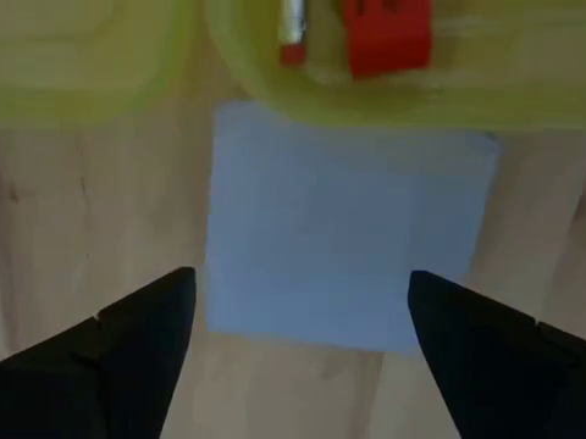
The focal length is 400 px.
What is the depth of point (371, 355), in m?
0.133
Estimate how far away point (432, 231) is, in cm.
11.7
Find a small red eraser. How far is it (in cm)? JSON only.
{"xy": [387, 23], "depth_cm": 9.5}
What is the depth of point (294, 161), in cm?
11.3
